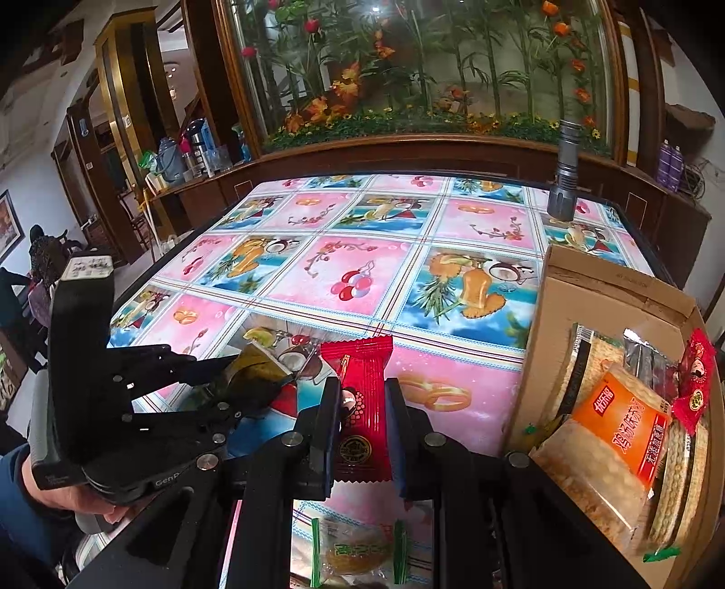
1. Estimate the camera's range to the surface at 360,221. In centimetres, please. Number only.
38.7
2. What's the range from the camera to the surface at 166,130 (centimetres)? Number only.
138.3
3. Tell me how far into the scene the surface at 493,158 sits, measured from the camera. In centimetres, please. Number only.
93.5
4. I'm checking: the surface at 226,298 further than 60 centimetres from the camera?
no
